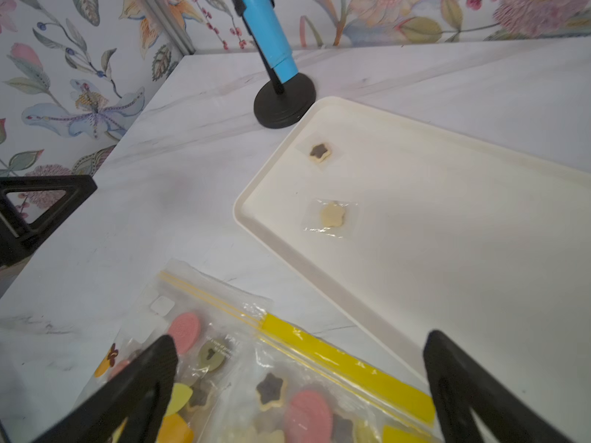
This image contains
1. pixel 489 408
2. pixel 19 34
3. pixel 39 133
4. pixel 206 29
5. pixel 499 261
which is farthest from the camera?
pixel 206 29

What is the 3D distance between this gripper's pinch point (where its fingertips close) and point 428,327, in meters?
0.181

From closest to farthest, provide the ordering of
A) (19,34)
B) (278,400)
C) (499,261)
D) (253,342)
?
(499,261)
(278,400)
(253,342)
(19,34)

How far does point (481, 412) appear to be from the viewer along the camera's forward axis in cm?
7.0

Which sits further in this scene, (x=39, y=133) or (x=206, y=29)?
(x=206, y=29)

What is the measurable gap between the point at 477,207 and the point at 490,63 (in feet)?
0.725

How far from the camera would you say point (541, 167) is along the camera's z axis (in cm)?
24.4

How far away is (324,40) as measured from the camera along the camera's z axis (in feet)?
1.558

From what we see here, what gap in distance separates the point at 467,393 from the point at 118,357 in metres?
0.395

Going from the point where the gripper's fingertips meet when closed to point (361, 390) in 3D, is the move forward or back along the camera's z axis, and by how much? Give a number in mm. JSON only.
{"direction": "forward", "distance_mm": 133}

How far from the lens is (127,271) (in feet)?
1.266

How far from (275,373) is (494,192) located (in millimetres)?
286

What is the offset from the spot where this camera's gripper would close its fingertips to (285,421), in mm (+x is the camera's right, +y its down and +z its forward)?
(-10, 125, 139)

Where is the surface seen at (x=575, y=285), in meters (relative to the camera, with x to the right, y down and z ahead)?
(0.229, 0.048, 0.203)

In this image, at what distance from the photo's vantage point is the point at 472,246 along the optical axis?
0.241m

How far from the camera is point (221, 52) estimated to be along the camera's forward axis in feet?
2.008

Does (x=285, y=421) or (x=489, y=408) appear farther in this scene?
(x=285, y=421)

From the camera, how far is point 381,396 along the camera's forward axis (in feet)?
0.735

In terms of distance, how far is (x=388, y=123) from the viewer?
1.103 feet

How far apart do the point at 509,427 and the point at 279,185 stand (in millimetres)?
317

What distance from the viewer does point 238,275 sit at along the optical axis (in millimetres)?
321

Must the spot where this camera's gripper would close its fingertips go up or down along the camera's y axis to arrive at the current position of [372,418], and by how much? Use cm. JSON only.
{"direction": "down", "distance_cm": 11.1}

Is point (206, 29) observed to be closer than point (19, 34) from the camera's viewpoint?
No

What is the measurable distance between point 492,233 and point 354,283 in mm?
140

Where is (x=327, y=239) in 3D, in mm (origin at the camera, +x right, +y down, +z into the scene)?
(37, 19, 297)

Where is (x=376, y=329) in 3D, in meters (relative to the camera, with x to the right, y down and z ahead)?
(0.077, 0.096, 0.239)

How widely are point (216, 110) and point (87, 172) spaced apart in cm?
34.7
